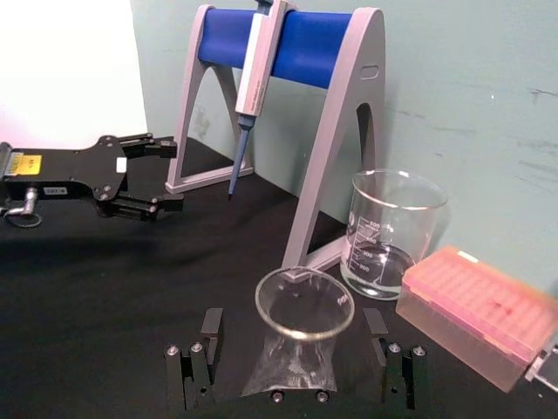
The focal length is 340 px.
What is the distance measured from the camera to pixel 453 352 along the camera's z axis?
0.311 m

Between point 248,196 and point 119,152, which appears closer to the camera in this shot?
point 119,152

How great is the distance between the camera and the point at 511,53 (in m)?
0.296

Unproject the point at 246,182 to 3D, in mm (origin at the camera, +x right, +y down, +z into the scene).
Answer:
(-54, -48, 613)

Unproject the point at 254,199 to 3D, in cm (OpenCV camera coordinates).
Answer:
(-3.7, -1.7, 56.0)

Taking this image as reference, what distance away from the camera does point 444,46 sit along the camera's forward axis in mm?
336

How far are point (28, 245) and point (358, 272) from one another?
396mm

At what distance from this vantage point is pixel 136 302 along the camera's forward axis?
1.134 ft

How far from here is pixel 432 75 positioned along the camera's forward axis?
13.90 inches

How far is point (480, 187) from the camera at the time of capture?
34.6 cm

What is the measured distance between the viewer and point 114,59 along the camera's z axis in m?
0.918

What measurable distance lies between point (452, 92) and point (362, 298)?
232 millimetres

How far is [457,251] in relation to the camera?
14.30 inches

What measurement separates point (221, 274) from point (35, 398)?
19.2 centimetres

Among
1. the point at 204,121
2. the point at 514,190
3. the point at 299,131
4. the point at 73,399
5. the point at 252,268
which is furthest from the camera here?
the point at 204,121

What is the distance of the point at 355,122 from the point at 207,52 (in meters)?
0.227

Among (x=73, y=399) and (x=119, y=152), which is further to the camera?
(x=119, y=152)

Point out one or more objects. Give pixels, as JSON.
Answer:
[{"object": "flask", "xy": [303, 308]}]
